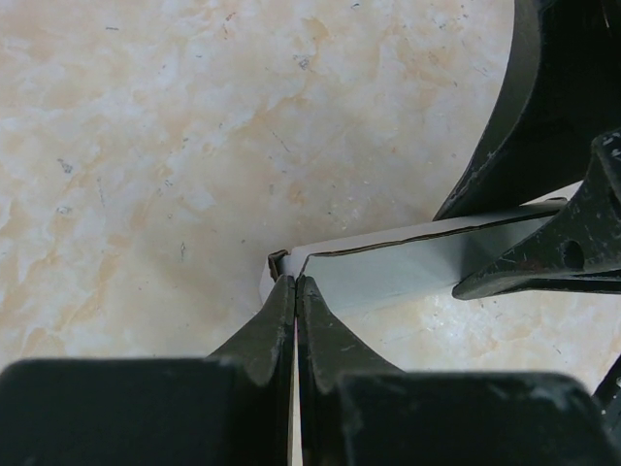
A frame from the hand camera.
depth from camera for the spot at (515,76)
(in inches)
approx. 4.7 inches
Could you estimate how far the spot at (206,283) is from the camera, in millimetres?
approx. 228 millimetres
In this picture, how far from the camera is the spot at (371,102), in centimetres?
approx. 26.6 centimetres
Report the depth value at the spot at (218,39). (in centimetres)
approx. 25.9 centimetres
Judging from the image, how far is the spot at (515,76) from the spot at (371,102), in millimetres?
approx. 152 millimetres
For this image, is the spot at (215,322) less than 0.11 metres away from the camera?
no
